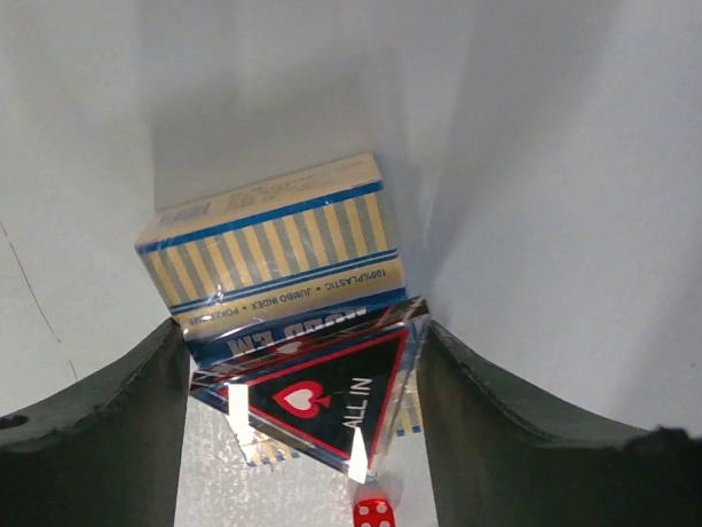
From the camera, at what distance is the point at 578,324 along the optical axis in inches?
6.91

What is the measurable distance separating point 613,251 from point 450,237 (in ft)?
0.173

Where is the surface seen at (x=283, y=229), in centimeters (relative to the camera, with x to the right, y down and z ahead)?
(-1.7, -0.8, 12.0)

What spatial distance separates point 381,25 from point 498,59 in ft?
0.102

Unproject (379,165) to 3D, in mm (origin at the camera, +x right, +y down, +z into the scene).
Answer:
(8, -27, 139)

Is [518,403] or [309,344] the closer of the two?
[518,403]

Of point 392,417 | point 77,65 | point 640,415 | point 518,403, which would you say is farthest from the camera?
point 640,415

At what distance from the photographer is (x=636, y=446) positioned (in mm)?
44

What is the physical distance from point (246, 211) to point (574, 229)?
0.326 feet

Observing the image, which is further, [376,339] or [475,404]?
[376,339]

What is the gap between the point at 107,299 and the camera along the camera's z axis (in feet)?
0.498

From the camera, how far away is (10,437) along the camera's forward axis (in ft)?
0.201

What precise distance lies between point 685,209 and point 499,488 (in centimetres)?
12.4

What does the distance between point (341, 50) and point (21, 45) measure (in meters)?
0.079

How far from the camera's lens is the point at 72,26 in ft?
0.371

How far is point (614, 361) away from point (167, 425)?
0.522 ft

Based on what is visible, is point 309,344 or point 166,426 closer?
point 166,426

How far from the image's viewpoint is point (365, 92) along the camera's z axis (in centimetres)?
12.9

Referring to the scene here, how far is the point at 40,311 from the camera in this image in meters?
0.151

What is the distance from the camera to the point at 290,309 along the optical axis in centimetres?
12.9

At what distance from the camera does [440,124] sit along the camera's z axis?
13.5 centimetres

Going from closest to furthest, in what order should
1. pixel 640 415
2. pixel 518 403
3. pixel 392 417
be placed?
pixel 518 403
pixel 392 417
pixel 640 415

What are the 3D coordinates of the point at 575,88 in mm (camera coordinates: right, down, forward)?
(58, -46, 134)
